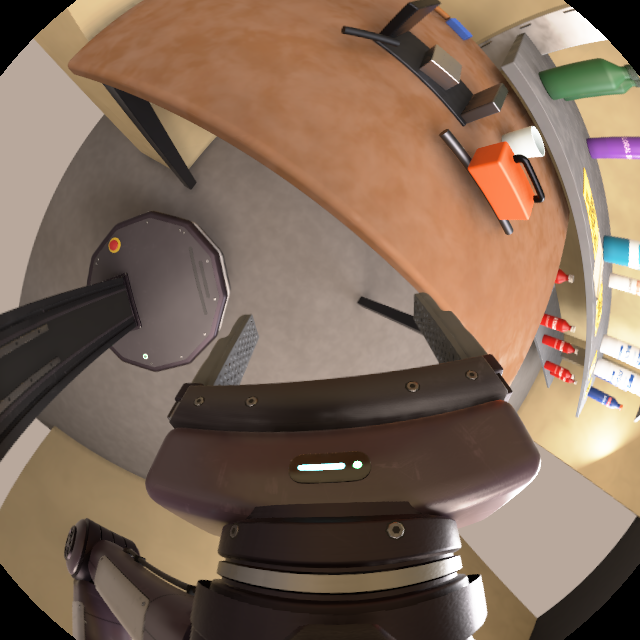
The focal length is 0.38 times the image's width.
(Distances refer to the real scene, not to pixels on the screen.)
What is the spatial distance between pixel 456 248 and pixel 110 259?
87.3cm

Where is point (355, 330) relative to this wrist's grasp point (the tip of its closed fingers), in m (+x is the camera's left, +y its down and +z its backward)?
(-0.162, 0.053, -0.994)

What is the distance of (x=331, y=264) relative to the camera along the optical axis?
3.402 ft

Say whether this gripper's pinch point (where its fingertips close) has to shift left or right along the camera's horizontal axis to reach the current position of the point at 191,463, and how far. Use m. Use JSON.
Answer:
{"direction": "left", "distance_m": 0.044}

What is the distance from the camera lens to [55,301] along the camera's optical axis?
0.253 metres

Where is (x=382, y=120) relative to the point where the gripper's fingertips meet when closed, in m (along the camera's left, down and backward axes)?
(-0.060, -0.220, -0.036)

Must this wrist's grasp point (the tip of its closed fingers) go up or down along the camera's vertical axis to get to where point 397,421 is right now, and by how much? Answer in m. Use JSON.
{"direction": "down", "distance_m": 0.030}

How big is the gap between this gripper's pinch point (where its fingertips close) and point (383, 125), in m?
0.225

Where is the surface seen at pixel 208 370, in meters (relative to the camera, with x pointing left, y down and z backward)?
(0.056, 0.025, -0.111)

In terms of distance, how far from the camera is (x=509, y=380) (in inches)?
16.40

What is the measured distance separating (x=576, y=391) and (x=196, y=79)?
375.4cm

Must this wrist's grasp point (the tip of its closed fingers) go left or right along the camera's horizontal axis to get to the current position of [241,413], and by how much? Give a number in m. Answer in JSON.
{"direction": "left", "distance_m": 0.033}

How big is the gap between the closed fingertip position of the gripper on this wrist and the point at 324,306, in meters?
0.916

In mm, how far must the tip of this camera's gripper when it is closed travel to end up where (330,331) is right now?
957

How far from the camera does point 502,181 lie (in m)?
0.185

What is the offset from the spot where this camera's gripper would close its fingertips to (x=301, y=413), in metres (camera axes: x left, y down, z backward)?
(0.015, 0.029, 0.098)

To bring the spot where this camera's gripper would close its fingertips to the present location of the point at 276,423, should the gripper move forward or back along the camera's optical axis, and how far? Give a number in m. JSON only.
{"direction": "back", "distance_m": 0.100}

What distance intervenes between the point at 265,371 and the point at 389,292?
706mm

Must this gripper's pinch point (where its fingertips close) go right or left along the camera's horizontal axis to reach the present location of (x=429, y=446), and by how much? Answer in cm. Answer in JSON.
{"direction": "right", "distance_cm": 1.7}

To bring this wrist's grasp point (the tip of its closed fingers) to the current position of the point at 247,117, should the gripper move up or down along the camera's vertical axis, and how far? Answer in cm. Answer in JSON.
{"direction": "up", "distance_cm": 18.6}
